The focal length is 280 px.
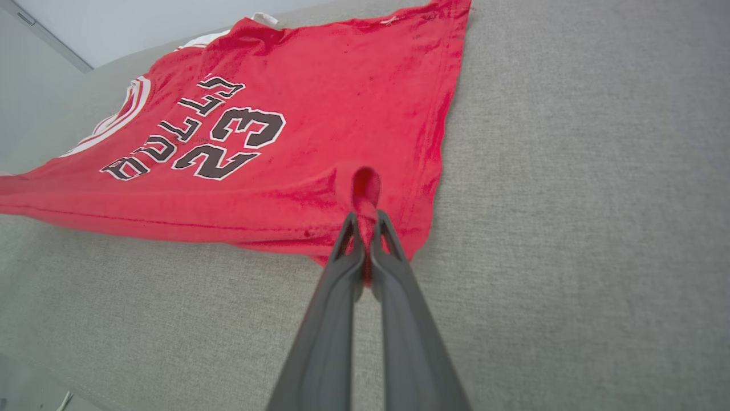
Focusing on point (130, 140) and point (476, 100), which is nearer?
point (476, 100)

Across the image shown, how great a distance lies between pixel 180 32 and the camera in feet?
2.217

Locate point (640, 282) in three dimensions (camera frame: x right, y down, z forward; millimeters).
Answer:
(143, 42, 136)

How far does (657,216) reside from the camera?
146 millimetres

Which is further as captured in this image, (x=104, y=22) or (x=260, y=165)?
(x=104, y=22)

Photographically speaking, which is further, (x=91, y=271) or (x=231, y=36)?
(x=231, y=36)

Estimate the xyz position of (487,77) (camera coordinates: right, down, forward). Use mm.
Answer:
(100, -98, 220)

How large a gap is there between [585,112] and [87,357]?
415mm

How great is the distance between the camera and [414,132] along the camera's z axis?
0.671 feet

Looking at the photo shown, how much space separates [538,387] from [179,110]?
0.371m

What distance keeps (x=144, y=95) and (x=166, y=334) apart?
0.980ft

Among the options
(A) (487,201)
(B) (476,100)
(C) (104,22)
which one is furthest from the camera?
(C) (104,22)

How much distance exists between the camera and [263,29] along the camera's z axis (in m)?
0.320

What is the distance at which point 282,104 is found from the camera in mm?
263

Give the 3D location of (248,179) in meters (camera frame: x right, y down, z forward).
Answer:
(-0.089, -0.017, 0.216)

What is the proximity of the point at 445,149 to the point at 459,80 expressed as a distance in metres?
0.072

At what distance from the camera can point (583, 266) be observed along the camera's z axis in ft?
0.478

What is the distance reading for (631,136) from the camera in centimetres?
17.0

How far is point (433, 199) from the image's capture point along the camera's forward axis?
18.0cm

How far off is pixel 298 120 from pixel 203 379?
8.05 inches

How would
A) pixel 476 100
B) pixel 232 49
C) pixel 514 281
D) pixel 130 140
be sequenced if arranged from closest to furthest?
pixel 514 281 → pixel 476 100 → pixel 130 140 → pixel 232 49

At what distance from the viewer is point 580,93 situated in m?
0.193

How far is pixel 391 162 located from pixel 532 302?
119mm
